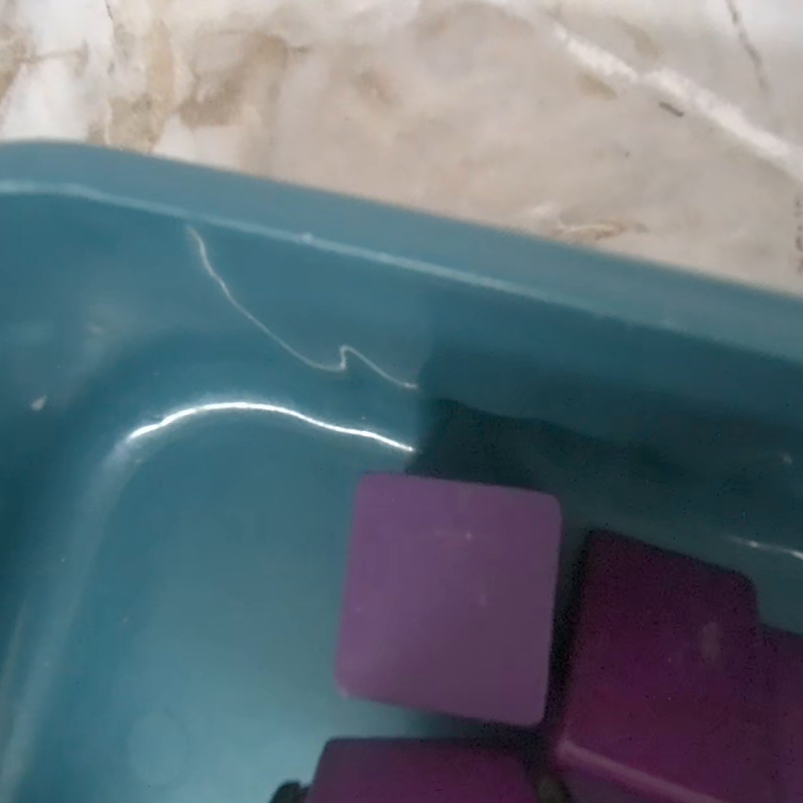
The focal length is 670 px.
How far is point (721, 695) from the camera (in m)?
0.097
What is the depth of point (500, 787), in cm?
8.4
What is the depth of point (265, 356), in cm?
12.0
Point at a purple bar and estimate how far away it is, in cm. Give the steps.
Pixel: (446, 627)
Edges: (345, 586), (553, 611)
Size in pixels = √((553 − 345)² + (611 − 586)²) = 209 px
True size ≈ 2.9 cm
Distance = focal length × true size ÷ size in pixels = 670 × 2.9 ÷ 209 = 9.3 cm
